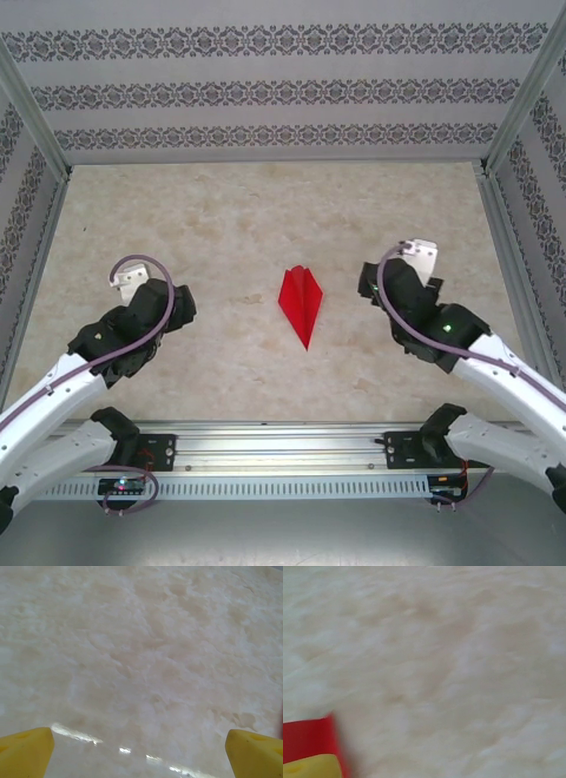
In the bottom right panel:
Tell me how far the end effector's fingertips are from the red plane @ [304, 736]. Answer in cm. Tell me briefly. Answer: My estimate: 27.7 centimeters.
